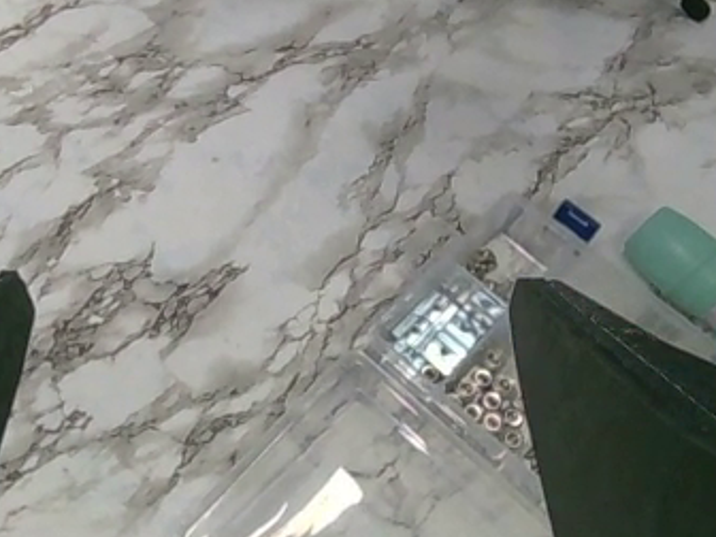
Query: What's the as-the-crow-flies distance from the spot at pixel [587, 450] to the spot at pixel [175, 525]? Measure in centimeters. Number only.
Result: 35.1
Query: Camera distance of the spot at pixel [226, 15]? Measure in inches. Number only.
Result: 23.4
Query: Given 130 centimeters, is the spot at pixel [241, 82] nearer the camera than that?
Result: yes
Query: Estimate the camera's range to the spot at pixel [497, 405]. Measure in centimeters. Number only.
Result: 47.2
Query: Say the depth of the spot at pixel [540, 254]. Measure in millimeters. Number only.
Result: 526
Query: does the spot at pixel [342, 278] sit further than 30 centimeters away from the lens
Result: yes
